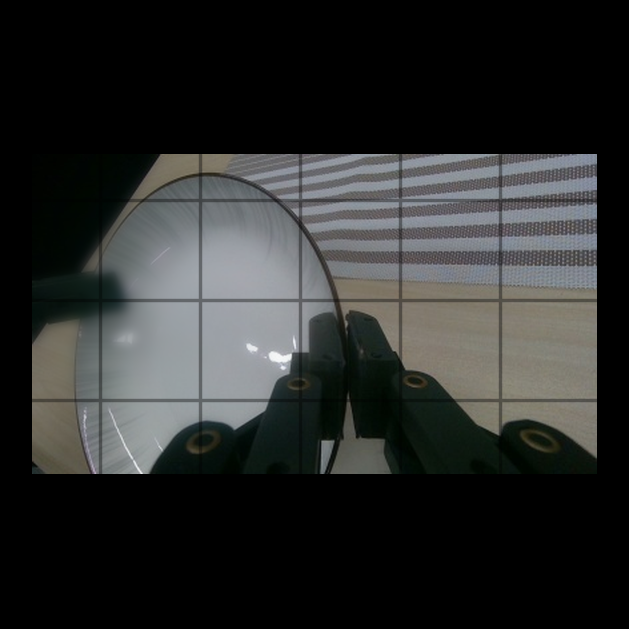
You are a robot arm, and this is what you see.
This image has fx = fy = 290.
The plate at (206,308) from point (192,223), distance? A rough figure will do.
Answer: That's roughly 2 inches.
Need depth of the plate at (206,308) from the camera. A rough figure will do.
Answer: Looks like 7 inches.
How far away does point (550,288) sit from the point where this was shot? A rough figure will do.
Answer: It's roughly 7 inches from the lens.
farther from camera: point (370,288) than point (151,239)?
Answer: yes
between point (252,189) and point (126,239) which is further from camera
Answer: That's point (126,239).
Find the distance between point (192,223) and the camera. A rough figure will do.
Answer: That's 7 inches.
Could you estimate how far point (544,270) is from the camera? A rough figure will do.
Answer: Close to 7 inches.
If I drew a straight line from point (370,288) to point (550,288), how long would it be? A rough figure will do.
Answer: I get 4 inches.
